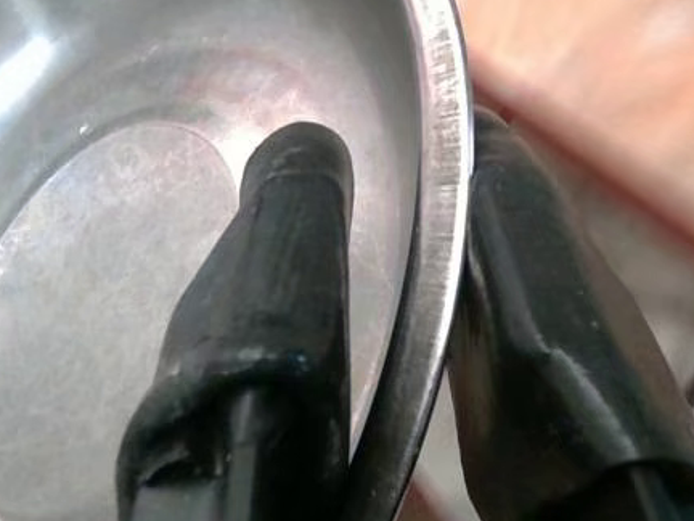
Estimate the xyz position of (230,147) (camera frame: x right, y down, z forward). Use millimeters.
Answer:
(-26, -25, 142)

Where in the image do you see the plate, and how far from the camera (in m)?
[74, 219], 0.163 m

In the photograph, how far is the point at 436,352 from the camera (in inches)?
2.55

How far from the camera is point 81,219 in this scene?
6.37 inches

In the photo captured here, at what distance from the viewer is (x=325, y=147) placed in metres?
0.082

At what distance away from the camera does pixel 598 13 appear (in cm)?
15.0

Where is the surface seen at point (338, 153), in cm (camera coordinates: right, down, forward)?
(-0.1, -1.4, 8.2)

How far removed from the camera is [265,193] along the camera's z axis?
7.4 centimetres

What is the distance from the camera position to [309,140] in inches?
3.26

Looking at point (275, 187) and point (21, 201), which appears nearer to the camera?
point (275, 187)

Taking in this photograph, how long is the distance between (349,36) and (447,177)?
0.066 meters

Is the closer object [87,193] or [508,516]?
[508,516]

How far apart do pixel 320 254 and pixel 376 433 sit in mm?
19

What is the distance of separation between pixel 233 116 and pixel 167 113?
2.3 centimetres

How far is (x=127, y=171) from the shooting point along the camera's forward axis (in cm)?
15.9

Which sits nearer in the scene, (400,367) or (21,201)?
(400,367)

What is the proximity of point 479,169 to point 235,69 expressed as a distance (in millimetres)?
94

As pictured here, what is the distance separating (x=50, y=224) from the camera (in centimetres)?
16.9
